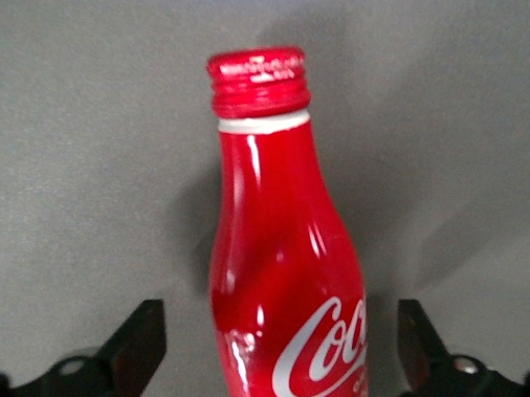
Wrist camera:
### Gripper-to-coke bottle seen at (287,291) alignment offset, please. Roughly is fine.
Adjust 1 cm right and 2 cm up.

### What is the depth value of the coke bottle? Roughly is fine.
12 cm, roughly.

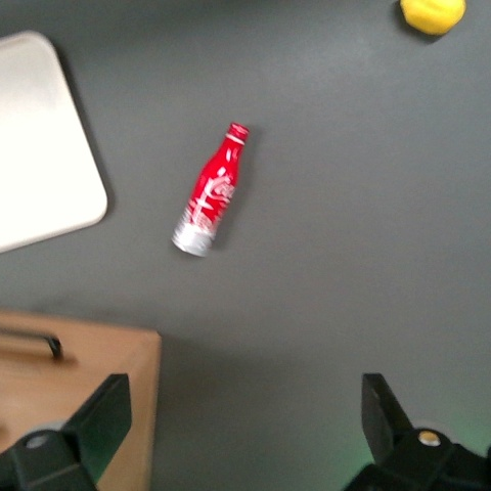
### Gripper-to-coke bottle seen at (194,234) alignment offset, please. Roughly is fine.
Adjust 9 cm left and 2 cm up.

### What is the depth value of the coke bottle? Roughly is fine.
56 cm, roughly.

